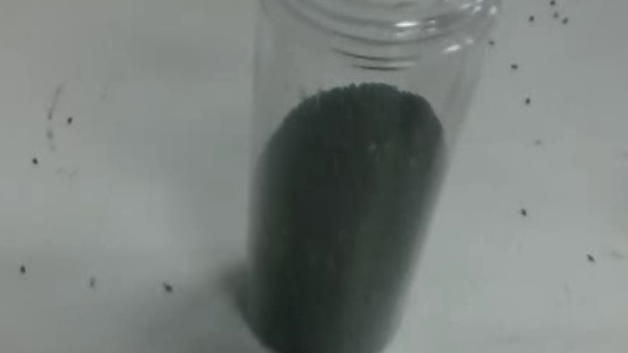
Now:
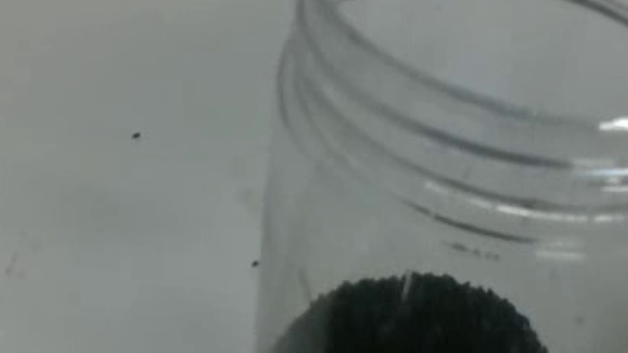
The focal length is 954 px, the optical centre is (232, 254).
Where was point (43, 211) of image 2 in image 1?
[124, 51]
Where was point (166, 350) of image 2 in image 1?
[215, 147]
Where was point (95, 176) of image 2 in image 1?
[160, 23]
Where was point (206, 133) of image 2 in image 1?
out of view
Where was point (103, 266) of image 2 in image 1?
[169, 90]
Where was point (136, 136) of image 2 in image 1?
out of view
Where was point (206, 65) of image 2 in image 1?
out of view
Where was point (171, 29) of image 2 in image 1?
out of view
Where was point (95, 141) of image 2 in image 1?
out of view
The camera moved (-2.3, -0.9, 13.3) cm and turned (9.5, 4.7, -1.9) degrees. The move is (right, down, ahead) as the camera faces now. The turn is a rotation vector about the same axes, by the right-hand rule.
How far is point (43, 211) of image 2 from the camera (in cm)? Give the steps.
In image 1: (124, 51)
Lens distortion: small
Without the rotation = (124, 51) rotated by (-9.5, -4.7, 1.9) degrees = (51, 206)
Shift in x = 51 - 43 = 8 px, too small to triangulate
Depth by eye ≈ 34.2 cm
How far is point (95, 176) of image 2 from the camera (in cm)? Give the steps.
In image 1: (160, 23)
Lens distortion: small
Without the rotation = (160, 23) rotated by (-9.5, -4.7, 1.9) degrees = (88, 181)
Shift in x = 88 - 95 = -7 px, too small to triangulate
Depth by eye ≈ 35.7 cm
